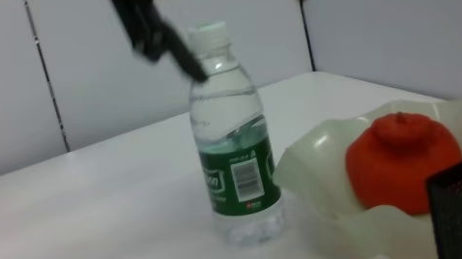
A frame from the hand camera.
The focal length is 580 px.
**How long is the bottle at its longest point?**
about 17.8 centimetres

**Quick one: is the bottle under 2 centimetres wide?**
no

